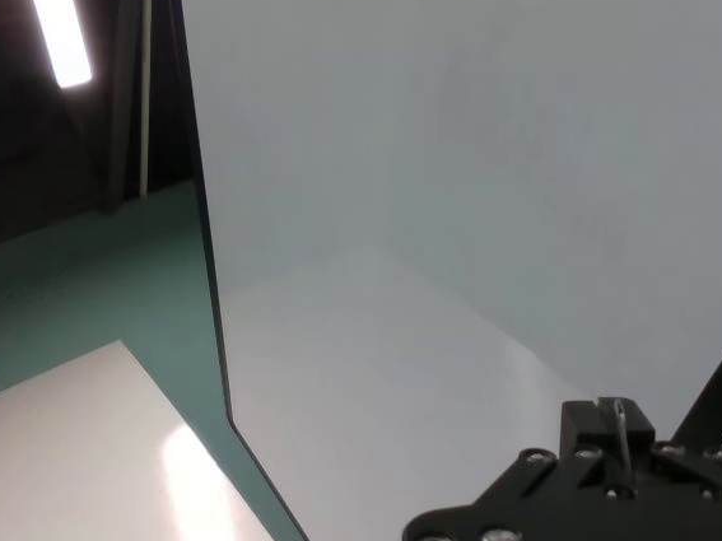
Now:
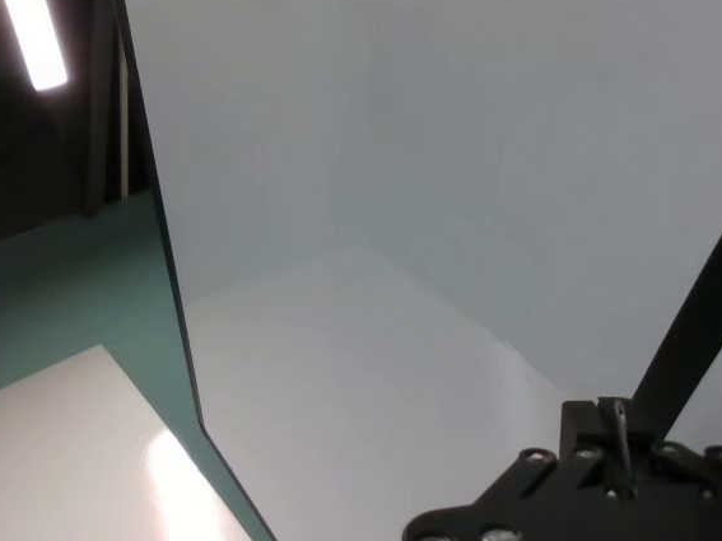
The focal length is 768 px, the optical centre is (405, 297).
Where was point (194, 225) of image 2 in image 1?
[237, 221]
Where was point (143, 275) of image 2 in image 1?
[163, 272]
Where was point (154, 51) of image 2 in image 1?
[208, 50]
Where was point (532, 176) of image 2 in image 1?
[610, 172]
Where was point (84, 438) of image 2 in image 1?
[104, 432]
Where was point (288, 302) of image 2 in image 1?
[335, 296]
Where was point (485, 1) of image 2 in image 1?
[571, 5]
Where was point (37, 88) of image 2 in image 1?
[62, 85]
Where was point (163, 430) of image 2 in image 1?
[181, 426]
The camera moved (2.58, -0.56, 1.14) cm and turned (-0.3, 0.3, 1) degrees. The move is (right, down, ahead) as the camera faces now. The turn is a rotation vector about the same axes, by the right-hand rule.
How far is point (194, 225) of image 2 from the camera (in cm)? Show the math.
Same point in image 1: (237, 221)
Lens distortion: small
Without the rotation = (237, 221) rotated by (0.3, -0.3, -1) degrees = (231, 220)
Parallax in x = 231 - 194 = 37 px
Pixels from centre = 231 - 405 = -174 px
Depth = (focal length * move right - pixels from centre * move ahead) / parallax = (768 * 2.58 - (-174) * 1.14) / 37 = (1981.44 - (-198.36)) / 37 = 2179.8 / 37 = 58.9 cm
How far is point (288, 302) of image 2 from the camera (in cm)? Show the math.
Same point in image 1: (335, 296)
Lens distortion: small
Without the rotation = (335, 296) rotated by (0.3, -0.3, -1) degrees = (331, 293)
Parallax in x = 331 - 288 = 43 px
Pixels from centre = 331 - 405 = -74 px
Depth = (focal length * move right - pixels from centre * move ahead) / parallax = (768 * 2.58 - (-74) * 1.14) / 43 = (1981.44 - (-84.36)) / 43 = 2065.8 / 43 = 48.0 cm
